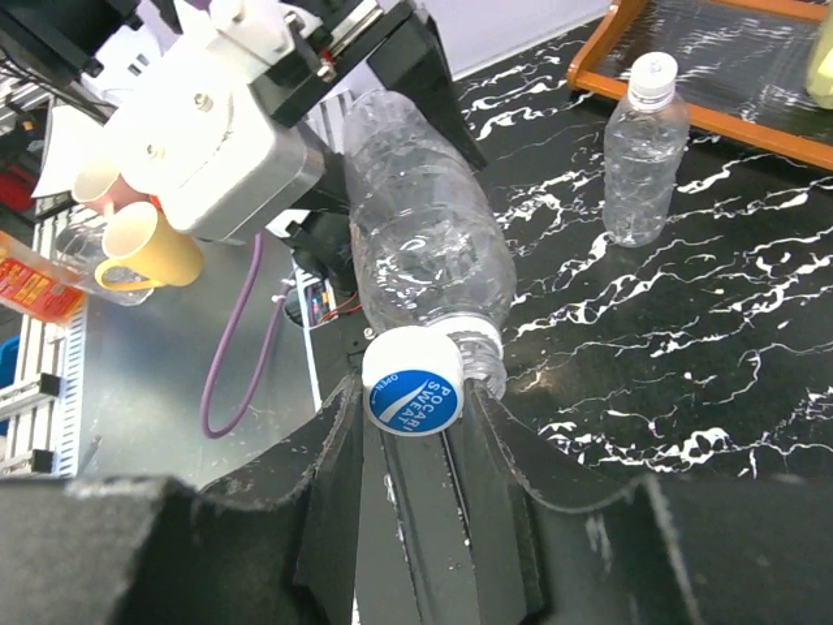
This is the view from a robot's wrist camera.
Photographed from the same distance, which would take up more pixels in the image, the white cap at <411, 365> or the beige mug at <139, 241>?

the beige mug

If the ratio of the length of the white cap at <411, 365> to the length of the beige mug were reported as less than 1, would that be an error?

no

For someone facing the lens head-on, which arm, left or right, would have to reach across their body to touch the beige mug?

left

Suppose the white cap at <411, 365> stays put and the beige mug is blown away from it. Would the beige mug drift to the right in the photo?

no

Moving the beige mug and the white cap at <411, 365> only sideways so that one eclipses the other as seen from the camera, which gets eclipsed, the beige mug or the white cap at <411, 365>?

the beige mug

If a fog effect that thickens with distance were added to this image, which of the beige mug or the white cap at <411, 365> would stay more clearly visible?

the white cap

